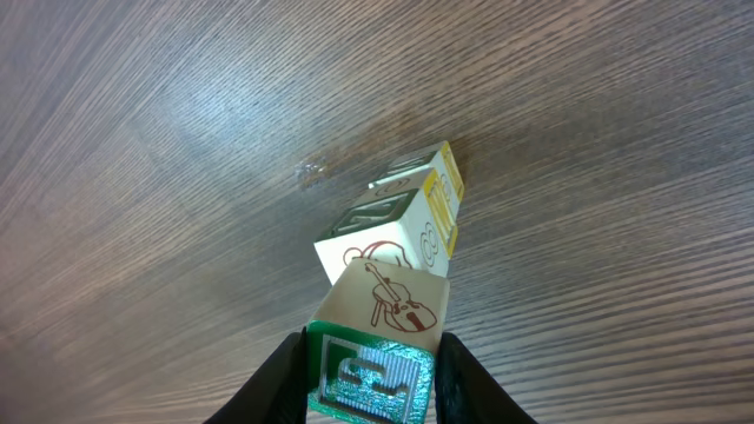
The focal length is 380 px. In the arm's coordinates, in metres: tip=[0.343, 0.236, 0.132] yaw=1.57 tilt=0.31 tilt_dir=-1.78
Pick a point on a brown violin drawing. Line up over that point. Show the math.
Brown violin drawing: at (409, 317)
Spot straight below the gripper: (372, 351)
Error right in the picture: about 0.008 m
Error up in the picture: about 0.010 m
Picture right, in the arm's axes = (cos(yaw), sin(yaw)) = (cos(1.57), sin(1.57)) = (0.001, 1.000)
Picture up, in the arm's axes = (-sin(yaw), cos(yaw)) = (-1.000, 0.001)
Move = error right * picture right + error up * picture up = 0.008 * (0.001, 1.000) + 0.010 * (-1.000, 0.001) = (-0.010, 0.008) m
New position = tip + move = (0.343, 0.236) + (-0.010, 0.008) = (0.333, 0.244) m
Length of the move = sqrt((-0.010)^2 + 0.008^2) = 0.013 m
Already lined up (within 0.02 m)? 0.013 < 0.02, so yes
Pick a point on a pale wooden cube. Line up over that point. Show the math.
Pale wooden cube: at (396, 229)
Spot straight below the gripper: (372, 351)
Error right in the picture: about -0.001 m
Error up in the picture: about 0.024 m
Picture right, in the arm's axes = (cos(yaw), sin(yaw)) = (cos(1.57), sin(1.57)) = (0.001, 1.000)
Picture up, in the arm's axes = (-sin(yaw), cos(yaw)) = (-1.000, 0.001)
Move = error right * picture right + error up * picture up = -0.001 * (0.001, 1.000) + 0.024 * (-1.000, 0.001) = (-0.024, -0.001) m
New position = tip + move = (0.343, 0.236) + (-0.024, -0.001) = (0.319, 0.235) m
Length of the move = sqrt((-0.024)^2 + (-0.001)^2) = 0.024 m
Already lined up (within 0.02 m)? 0.024 >= 0.02, so no
